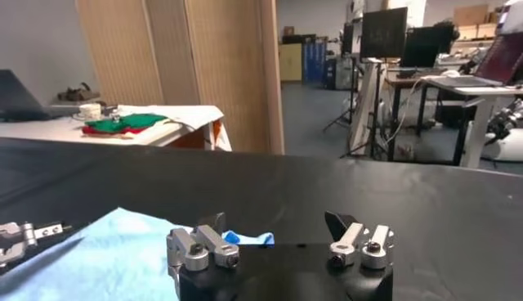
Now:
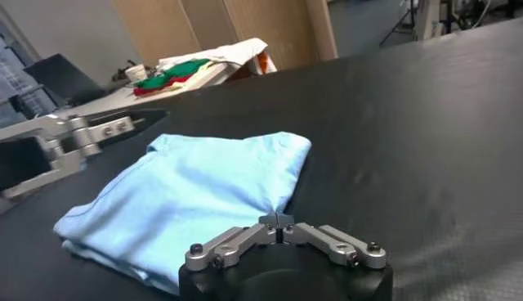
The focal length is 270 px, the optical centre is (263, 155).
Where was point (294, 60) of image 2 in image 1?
[246, 129]
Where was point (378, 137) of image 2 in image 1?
[283, 237]
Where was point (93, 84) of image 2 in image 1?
[37, 107]
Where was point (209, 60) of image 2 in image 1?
[166, 118]
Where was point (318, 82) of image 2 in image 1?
[253, 172]
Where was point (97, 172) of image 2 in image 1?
[20, 213]
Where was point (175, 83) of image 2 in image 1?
[127, 133]
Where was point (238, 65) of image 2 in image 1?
[192, 129]
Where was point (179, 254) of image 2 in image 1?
out of view
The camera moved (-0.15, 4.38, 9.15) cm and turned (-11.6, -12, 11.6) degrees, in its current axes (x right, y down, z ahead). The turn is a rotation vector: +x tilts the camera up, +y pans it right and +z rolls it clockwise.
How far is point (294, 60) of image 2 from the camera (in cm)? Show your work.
Same point in image 1: (246, 129)
Lens distortion: small
With the camera's turn undone = (246, 129) rotated by (11.6, 12, -11.6) degrees = (292, 70)
Shift in y = 70 - 60 = 10 px
Pixels from centre = 70 - 155 = -85 px
Depth = (focal length * move down - pixels from centre * move ahead) / shift = (270 * 4.38 - (-85) * 9.15) / 10 = (1182.6 - (-777.75)) / 10 = 1960.35 / 10 = 196.0 cm
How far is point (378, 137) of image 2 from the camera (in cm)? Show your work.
Same point in image 1: (283, 237)
Lens distortion: small
With the camera's turn undone = (283, 237) rotated by (11.6, 12, -11.6) degrees = (350, 171)
Shift in y = 171 - 137 = 34 px
Pixels from centre = 171 - 155 = 16 px
Depth = (focal length * move down - pixels from centre * move ahead) / shift = (270 * 4.38 - 16 * 9.15) / 34 = (1182.6 - 146.4) / 34 = 1036.2 / 34 = 30.5 cm
